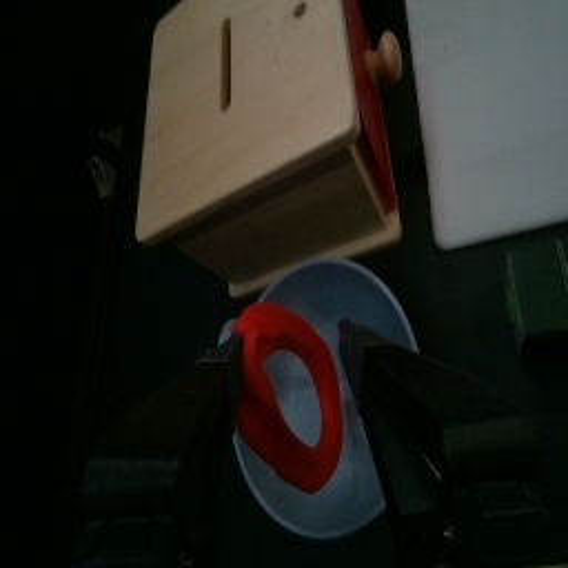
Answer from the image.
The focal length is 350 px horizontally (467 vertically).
Operator: Give me the depth of the blue-grey bowl near <333, 296>. (Unit: millimetres)
Robot: 241 mm.
Operator: Give me the range from the camera to the pale wooden box near <245, 136>. (Unit: millimetres)
Robot: 202 mm.
Operator: In three-dimensional space, how far apart are the blue-grey bowl near <333, 296> and the spot at <123, 145>, in millimetres?
Robot: 369 mm.
Operator: is the camera less than 260 mm away from the spot at <391, 498>
Answer yes or no.
Robot: Yes.
Operator: I want to know how far the spot at <123, 145> is from the camera. (Unit: millimetres)
Robot: 466 mm.
